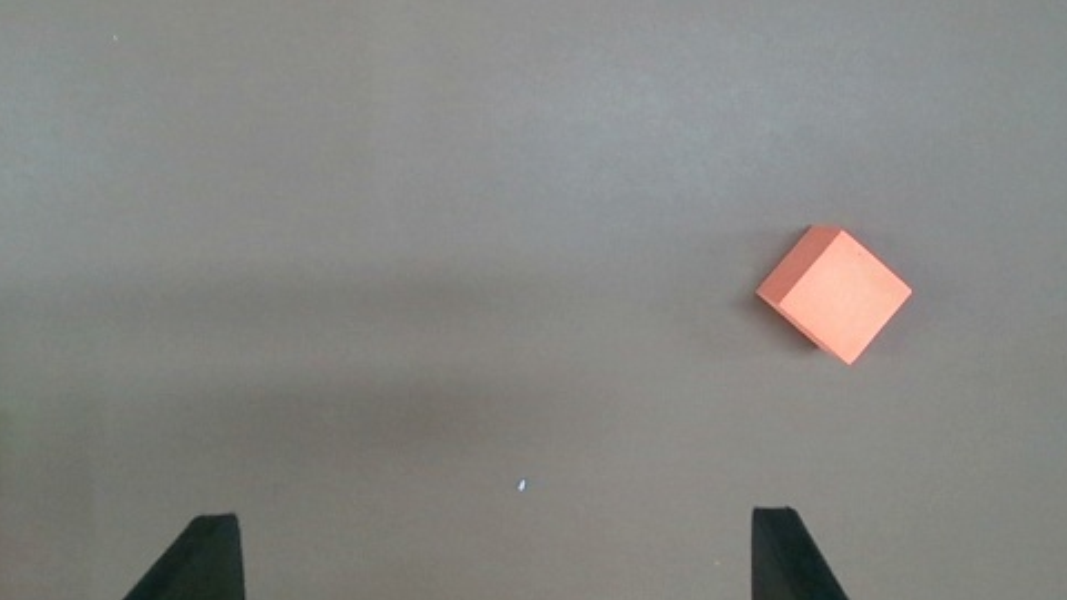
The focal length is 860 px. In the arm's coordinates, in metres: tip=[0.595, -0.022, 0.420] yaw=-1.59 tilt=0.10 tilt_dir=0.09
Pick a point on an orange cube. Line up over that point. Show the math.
Orange cube: at (832, 287)
Going straight down, the gripper lands at: (540, 291)
Offset right in the image ~ 0.180 m
Offset up in the image ~ 0.005 m
Image right, in the arm's axes = (cos(yaw), sin(yaw)) = (cos(-1.59), sin(-1.59)) = (-0.019, -1.000)
Image up, in the arm's axes = (-sin(yaw), cos(yaw)) = (1.000, -0.019)
Move = offset right * image right + offset up * image up = 0.180 * (-0.019, -1.000) + 0.005 * (1.000, -0.019) = (0.002, -0.180) m
New position = tip + move = (0.595, -0.022) + (0.002, -0.180) = (0.597, -0.202) m
Length of the move = sqrt(0.002**2 + (-0.180)**2) = 0.180 m
Lined up before the move (within 0.02 m)? 0.180 >= 0.02, so no
